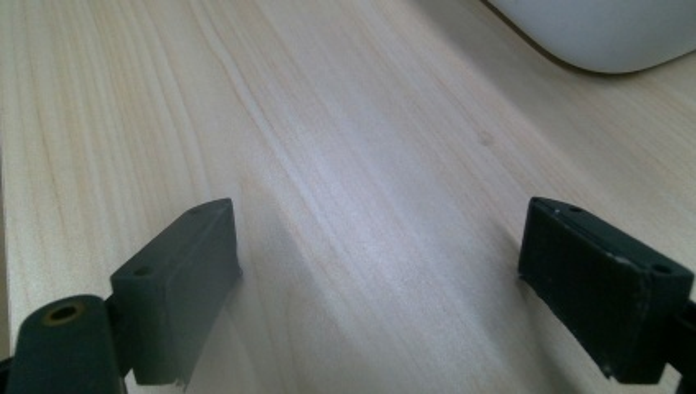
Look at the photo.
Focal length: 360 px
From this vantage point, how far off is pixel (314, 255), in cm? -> 10.4 centimeters
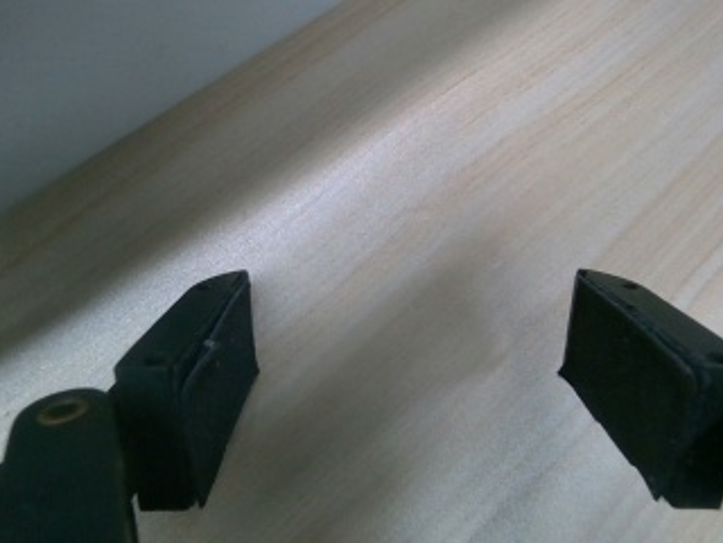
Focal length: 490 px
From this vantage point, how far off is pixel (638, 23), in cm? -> 13.9 centimeters
